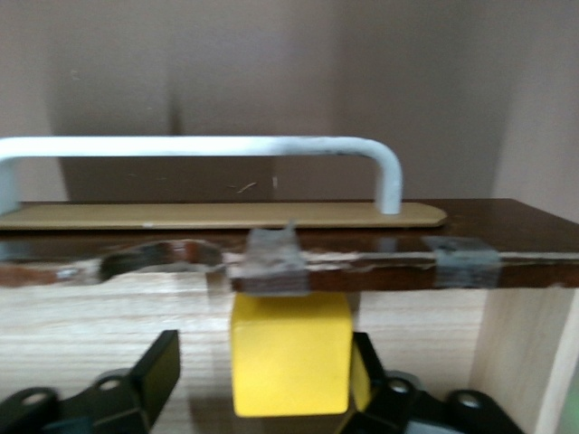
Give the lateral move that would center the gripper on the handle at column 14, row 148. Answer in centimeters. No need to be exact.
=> left: 9 centimeters
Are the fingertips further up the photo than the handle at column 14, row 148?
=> no
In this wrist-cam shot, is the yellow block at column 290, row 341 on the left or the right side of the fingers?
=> right
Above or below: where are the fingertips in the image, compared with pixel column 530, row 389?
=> above
